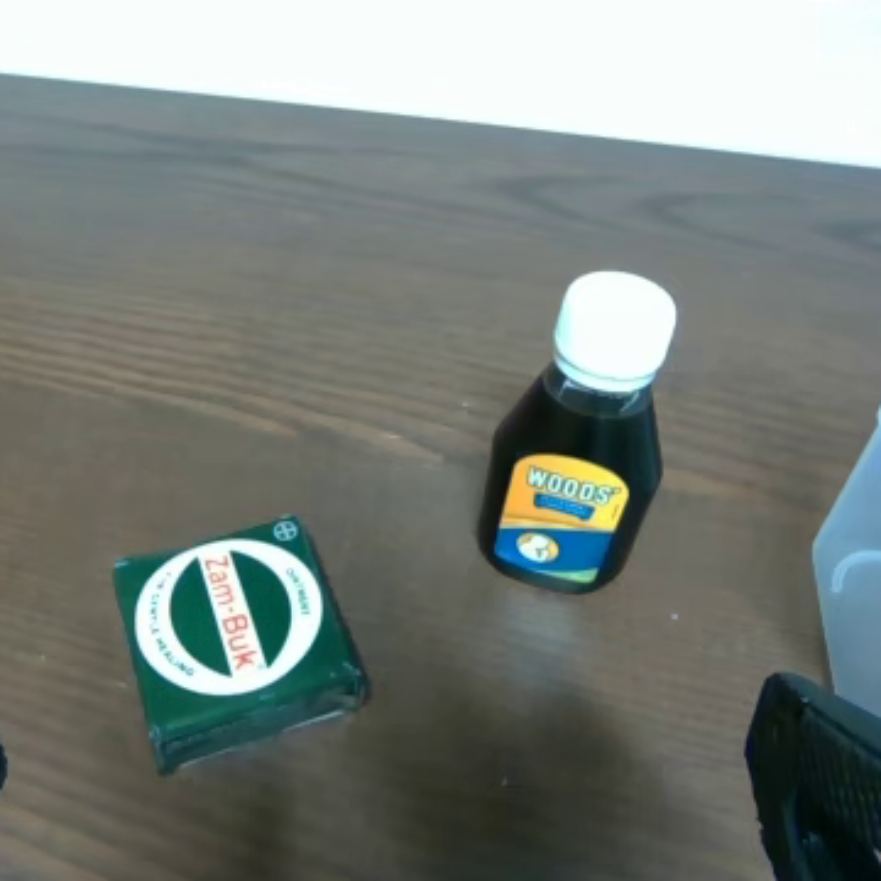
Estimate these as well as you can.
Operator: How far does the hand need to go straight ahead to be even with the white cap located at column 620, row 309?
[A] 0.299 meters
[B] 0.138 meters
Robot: [B]
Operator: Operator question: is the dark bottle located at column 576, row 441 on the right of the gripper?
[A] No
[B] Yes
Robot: [B]
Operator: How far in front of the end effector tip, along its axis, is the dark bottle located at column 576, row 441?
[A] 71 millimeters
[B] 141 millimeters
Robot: [B]
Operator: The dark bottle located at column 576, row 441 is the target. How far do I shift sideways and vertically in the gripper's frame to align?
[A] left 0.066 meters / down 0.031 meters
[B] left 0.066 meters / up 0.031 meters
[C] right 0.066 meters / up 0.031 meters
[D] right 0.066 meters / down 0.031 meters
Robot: [D]
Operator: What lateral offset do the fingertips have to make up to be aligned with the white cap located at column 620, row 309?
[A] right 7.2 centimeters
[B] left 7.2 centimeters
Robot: [A]
